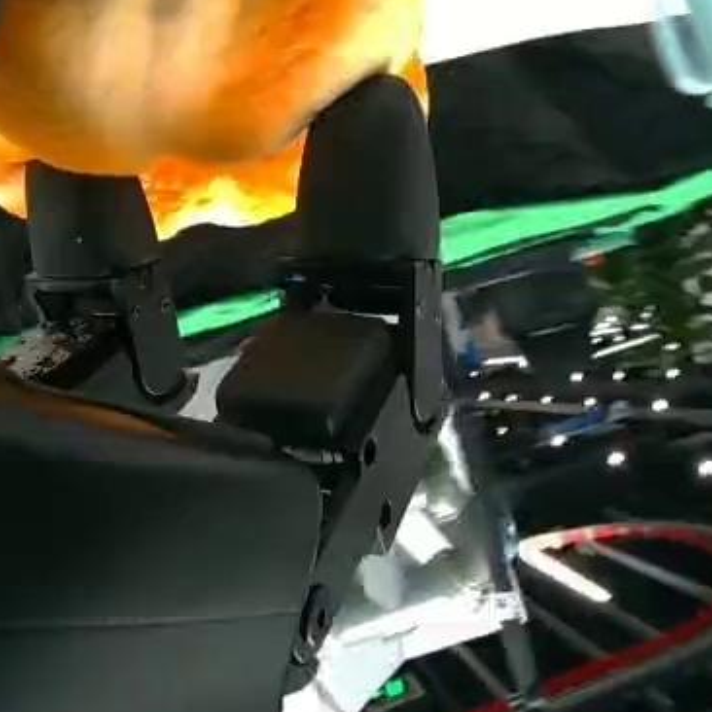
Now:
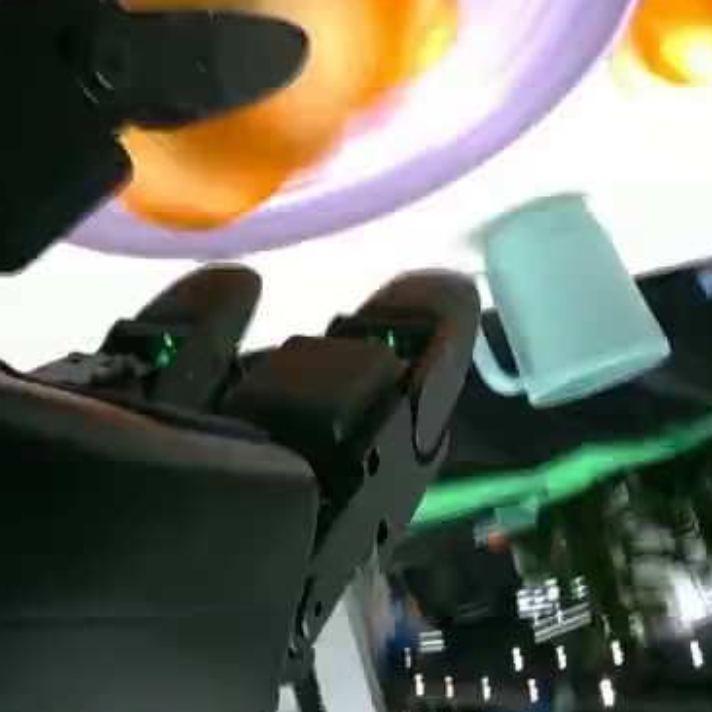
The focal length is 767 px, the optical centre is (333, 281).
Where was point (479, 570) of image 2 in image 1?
[560, 290]
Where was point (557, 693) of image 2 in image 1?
[613, 401]
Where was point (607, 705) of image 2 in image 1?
[658, 412]
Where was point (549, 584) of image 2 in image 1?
[619, 307]
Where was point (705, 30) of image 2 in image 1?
out of view
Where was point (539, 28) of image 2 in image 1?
out of view
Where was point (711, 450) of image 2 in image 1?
out of view
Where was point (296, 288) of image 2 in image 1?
out of view
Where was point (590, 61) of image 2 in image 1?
out of view
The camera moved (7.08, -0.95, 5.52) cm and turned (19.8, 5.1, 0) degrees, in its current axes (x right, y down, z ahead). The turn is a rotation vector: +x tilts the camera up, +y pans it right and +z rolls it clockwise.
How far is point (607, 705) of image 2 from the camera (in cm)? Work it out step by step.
In image 1: (658, 412)
Lens distortion: too large to triangulate
Depth ≈ 398.5 cm
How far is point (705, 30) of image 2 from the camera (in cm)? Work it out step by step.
In image 1: out of view, so can't triangulate
Depth ≈ 25.2 cm
